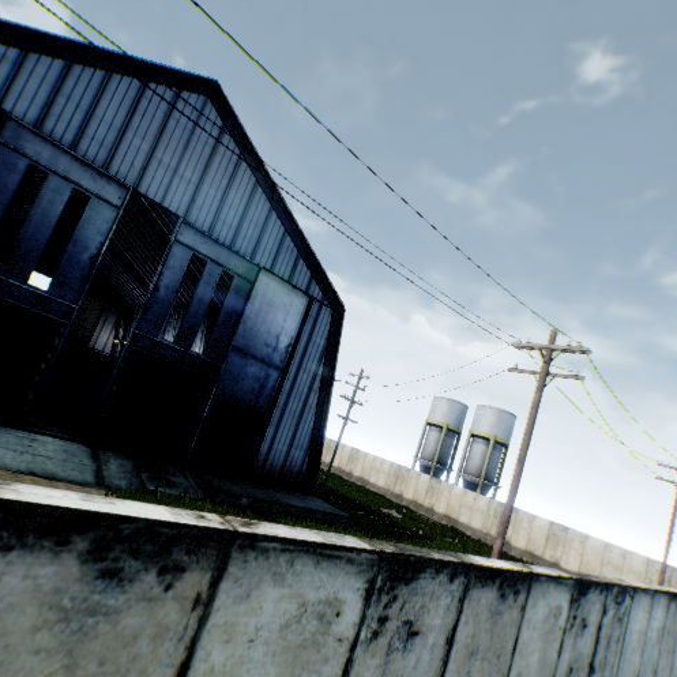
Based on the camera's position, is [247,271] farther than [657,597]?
Yes

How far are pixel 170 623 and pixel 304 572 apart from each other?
2.60 ft

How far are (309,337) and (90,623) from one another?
2309cm

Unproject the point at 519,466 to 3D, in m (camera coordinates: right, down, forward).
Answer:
(5.52, 3.97, 13.78)

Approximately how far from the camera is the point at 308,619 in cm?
254

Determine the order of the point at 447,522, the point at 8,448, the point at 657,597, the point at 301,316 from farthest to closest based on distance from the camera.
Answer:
1. the point at 447,522
2. the point at 301,316
3. the point at 8,448
4. the point at 657,597

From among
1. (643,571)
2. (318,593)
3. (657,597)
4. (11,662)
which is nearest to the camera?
(11,662)

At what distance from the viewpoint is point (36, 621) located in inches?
62.8

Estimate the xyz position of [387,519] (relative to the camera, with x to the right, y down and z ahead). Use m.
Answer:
(3.20, 12.30, 29.51)

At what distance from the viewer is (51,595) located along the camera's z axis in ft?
5.33

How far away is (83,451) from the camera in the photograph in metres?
16.0

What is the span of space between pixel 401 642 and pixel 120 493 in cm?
1410

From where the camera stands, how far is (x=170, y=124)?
18923 millimetres

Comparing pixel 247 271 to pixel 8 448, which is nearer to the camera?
pixel 8 448

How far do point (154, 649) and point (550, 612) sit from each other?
15.1 feet

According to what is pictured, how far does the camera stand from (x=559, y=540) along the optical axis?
1315 inches

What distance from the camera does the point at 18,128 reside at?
49.6ft

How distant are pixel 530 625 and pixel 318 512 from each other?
712 inches

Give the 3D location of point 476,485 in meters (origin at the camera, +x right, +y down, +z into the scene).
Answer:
(14.04, 15.32, 45.95)

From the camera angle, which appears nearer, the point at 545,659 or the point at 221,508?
the point at 545,659

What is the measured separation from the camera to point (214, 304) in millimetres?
38154

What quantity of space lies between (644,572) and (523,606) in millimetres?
33387

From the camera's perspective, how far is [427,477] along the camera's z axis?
42697 mm
